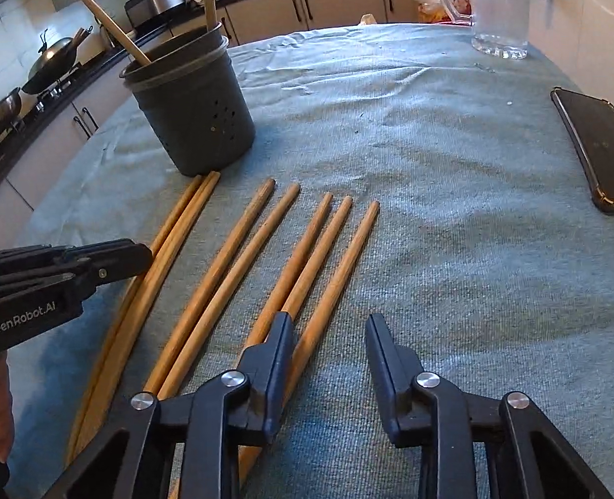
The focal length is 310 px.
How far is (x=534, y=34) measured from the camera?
0.388m

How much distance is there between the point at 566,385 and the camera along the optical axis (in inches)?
3.32

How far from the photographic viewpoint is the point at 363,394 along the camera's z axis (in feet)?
0.368

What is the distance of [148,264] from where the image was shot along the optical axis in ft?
0.562

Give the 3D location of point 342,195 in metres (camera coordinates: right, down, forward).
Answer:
(0.021, -0.032, 0.178)

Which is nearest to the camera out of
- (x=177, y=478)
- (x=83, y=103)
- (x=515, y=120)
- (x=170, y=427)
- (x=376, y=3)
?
(x=170, y=427)

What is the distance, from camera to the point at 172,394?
12.5 centimetres

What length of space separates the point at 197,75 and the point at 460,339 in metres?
0.208

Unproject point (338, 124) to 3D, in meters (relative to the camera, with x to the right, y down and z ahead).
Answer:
(0.024, -0.098, 0.223)

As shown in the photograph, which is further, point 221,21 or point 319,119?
point 221,21

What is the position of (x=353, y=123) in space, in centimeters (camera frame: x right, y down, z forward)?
(3.5, -9.7, 21.9)

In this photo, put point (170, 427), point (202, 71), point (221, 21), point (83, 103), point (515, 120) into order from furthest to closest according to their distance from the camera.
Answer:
point (221, 21), point (83, 103), point (515, 120), point (202, 71), point (170, 427)

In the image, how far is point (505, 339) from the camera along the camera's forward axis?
0.351 ft

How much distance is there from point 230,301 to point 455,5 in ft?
3.974

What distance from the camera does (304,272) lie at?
0.149 metres

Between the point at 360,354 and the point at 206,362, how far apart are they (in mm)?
74

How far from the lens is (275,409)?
0.075 meters

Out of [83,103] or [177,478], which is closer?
[177,478]

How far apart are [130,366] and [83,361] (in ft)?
0.161

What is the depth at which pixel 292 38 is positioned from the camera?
40.6cm

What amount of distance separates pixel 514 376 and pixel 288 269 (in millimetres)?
118

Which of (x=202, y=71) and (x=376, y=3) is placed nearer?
(x=202, y=71)

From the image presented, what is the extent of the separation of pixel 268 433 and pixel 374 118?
0.222 metres
